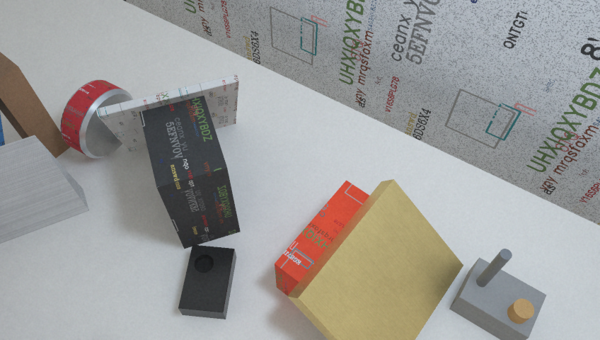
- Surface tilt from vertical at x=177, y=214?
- 0 deg
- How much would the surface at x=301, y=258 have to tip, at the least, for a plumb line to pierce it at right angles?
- 0 deg
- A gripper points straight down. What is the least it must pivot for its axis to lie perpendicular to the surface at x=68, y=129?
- 60 deg
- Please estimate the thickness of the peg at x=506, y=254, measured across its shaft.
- 1.0 cm
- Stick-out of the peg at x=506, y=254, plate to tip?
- 6.8 cm
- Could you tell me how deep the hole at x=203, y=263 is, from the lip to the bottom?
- 1.0 cm
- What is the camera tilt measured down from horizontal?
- 58 deg
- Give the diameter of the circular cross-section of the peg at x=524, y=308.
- 1.8 cm
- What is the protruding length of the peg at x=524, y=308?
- 1.7 cm
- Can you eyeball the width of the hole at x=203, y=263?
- 1.9 cm
